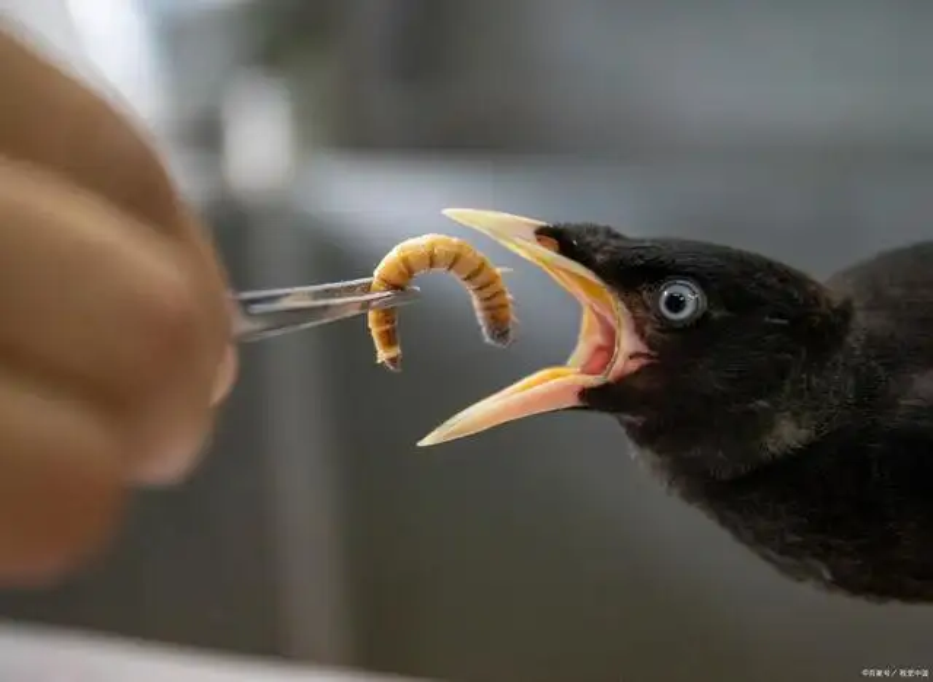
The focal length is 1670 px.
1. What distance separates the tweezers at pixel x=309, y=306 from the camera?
roughly 26 cm
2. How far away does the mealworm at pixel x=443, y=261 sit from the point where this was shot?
roughly 27 cm
